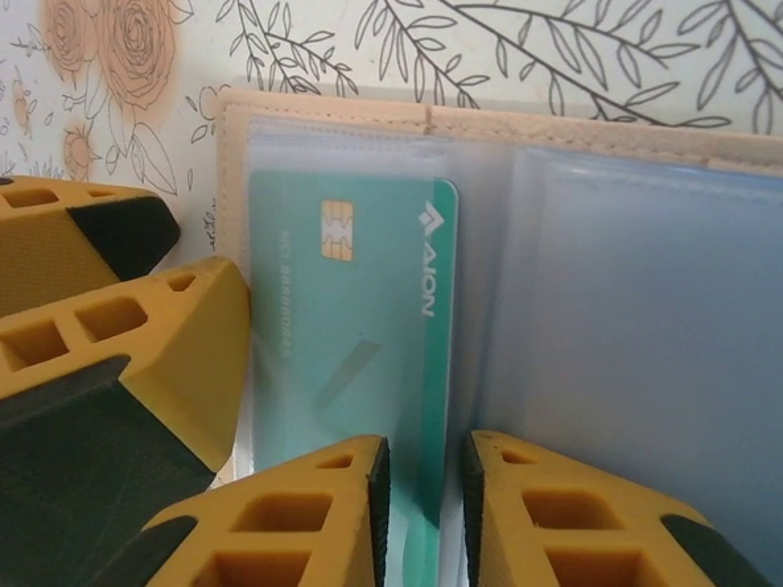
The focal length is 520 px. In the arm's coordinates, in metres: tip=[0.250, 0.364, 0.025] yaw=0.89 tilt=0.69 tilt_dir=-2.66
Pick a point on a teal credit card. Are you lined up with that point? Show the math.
Teal credit card: at (350, 251)
Where the gripper would land, going straight down: (431, 455)
Offset right in the picture ≈ -0.019 m
Offset up in the picture ≈ 0.036 m
Picture right, in the arm's axes = (cos(yaw), sin(yaw)) = (cos(0.89), sin(0.89)) = (0.629, 0.777)
Picture up, in the arm's axes = (-sin(yaw), cos(yaw)) = (-0.777, 0.629)
Move = offset right * picture right + offset up * picture up = -0.019 * (0.629, 0.777) + 0.036 * (-0.777, 0.629) = (-0.040, 0.008) m
New position = tip + move = (0.250, 0.364) + (-0.040, 0.008) = (0.210, 0.372) m
Distance to move = sqrt((-0.040)^2 + 0.008^2) = 0.041 m
Lined up (within 0.02 m)? 0.041 >= 0.02, so no
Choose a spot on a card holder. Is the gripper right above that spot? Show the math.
Card holder: at (650, 319)
Where the gripper would land, going straight down: (431, 455)
Offset right in the picture ≈ 0.034 m
Offset up in the picture ≈ 0.031 m
Picture right, in the arm's axes = (cos(yaw), sin(yaw)) = (cos(0.89), sin(0.89)) = (0.629, 0.777)
Picture up, in the arm's axes = (-sin(yaw), cos(yaw)) = (-0.777, 0.629)
Move = offset right * picture right + offset up * picture up = 0.034 * (0.629, 0.777) + 0.031 * (-0.777, 0.629) = (-0.003, 0.046) m
New position = tip + move = (0.250, 0.364) + (-0.003, 0.046) = (0.247, 0.410) m
Distance to move = sqrt((-0.003)^2 + 0.046^2) = 0.046 m
Lined up (within 0.02 m)? 0.046 >= 0.02, so no
